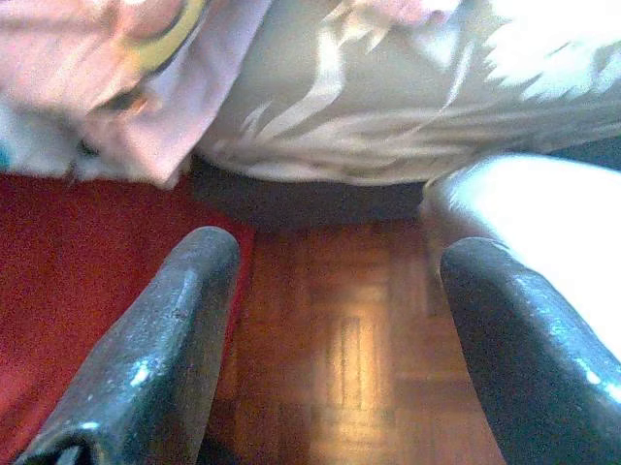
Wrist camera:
**Question:** Point (467,131) vs point (509,51), which is nearer the lens?
a) point (509,51) b) point (467,131)
**Answer:** a

**Question:** Which is nearer in depth, point (335,359) or point (511,24)?
a) point (335,359) b) point (511,24)
**Answer:** b

**Question:** Does the camera see point (331,145) from a shorter distance than point (348,87)?
a) Yes b) No
**Answer:** b

**Question:** What's the distance to point (563,94) from the camera position?
a) 38.4 cm b) 22.3 cm
**Answer:** b

**Question:** Now find how far point (563,94) is from point (335,359).
a) 48.4 cm b) 29.9 cm
**Answer:** a

